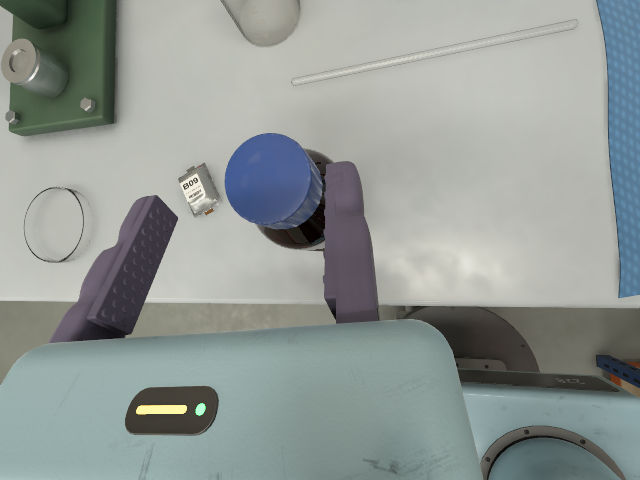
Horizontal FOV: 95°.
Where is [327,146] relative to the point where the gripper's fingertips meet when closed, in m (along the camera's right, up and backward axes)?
(0.004, 0.068, -0.173)

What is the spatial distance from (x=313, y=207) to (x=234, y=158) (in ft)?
0.160

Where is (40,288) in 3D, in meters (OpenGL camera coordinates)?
(-0.337, -0.059, -0.357)

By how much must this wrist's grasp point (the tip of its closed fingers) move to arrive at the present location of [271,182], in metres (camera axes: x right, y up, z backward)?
(-0.028, 0.005, -0.032)

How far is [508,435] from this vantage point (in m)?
0.373

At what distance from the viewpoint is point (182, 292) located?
316 mm

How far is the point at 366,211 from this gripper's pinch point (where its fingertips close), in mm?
167

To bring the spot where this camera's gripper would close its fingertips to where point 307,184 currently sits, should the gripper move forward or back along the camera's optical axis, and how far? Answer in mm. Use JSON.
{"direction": "forward", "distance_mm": 28}

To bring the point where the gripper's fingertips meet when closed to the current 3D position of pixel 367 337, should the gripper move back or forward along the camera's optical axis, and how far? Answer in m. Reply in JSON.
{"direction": "back", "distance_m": 0.061}

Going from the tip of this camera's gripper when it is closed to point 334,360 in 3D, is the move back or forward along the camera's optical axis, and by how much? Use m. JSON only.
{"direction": "back", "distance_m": 0.062}

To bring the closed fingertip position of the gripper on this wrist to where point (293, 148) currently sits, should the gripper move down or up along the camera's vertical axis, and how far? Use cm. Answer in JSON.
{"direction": "up", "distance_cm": 2.2}

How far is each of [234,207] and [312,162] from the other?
0.046 m

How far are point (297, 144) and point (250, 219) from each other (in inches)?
1.74

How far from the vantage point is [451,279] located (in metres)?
0.260

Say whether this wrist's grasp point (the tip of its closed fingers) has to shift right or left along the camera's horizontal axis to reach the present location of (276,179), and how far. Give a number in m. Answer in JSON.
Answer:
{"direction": "left", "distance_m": 0.025}

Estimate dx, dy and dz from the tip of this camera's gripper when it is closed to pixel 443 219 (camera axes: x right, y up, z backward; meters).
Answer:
(0.107, -0.005, -0.147)

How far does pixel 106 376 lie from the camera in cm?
6.3

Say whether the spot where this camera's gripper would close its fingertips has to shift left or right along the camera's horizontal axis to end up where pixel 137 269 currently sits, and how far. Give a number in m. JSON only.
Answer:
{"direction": "left", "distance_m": 0.072}

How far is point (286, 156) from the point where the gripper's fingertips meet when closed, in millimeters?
41

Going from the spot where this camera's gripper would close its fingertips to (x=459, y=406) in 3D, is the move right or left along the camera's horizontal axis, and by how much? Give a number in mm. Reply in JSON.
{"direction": "right", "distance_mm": 19}
